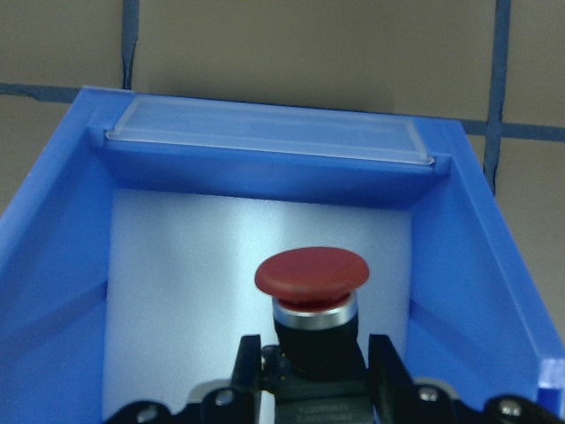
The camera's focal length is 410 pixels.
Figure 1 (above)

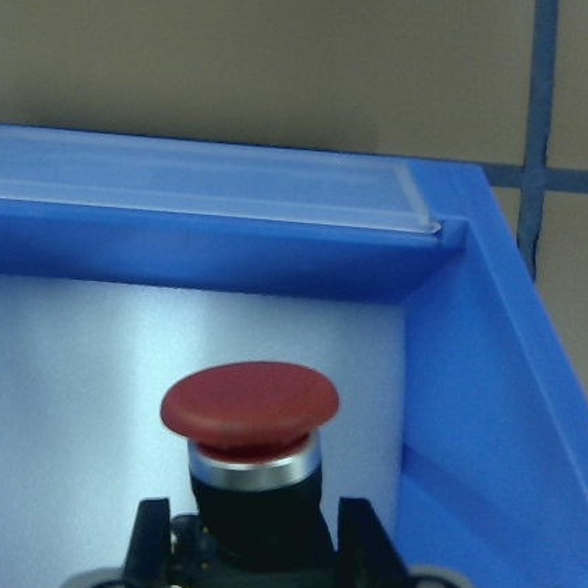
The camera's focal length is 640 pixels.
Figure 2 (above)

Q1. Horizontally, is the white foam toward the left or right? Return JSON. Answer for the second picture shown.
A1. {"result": "left"}

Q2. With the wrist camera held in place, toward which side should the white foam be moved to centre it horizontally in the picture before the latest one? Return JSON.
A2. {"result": "right"}

